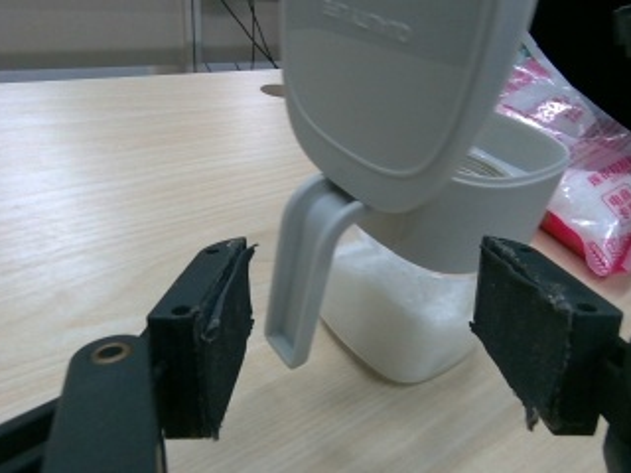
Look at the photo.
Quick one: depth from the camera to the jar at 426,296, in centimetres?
16.3
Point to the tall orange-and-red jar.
tall orange-and-red jar not visible
